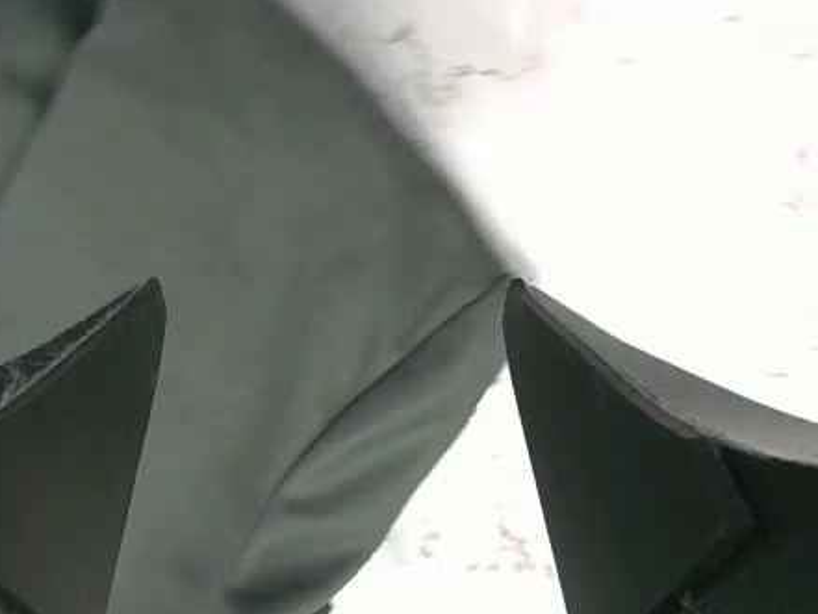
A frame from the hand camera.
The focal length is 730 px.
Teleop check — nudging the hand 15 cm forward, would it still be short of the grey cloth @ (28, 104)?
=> nope
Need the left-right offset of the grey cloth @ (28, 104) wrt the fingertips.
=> 9.2 cm left
